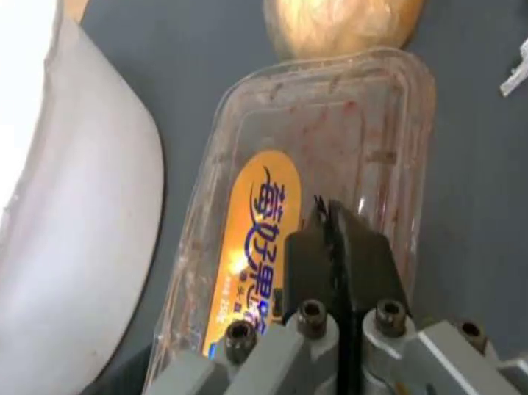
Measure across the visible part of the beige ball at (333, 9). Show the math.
Physical span ~ 7.9 cm
Edge pixels: (264, 9), (421, 9)
Apparent span = 421 - 264 = 157 px
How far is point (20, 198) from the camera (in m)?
0.151
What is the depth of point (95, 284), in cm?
19.3
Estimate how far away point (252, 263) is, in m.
0.144
